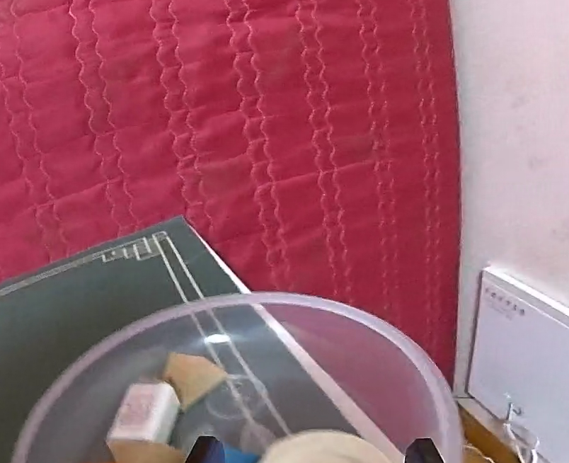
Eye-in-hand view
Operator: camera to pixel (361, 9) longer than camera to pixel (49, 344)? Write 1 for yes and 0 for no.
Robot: 1
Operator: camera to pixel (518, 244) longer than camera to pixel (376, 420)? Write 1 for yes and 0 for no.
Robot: 1
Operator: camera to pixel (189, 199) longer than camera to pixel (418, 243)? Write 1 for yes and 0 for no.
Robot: 0
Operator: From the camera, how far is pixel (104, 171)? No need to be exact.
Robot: Close to 21in.
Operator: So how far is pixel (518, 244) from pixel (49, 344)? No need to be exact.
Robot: I get 29in.
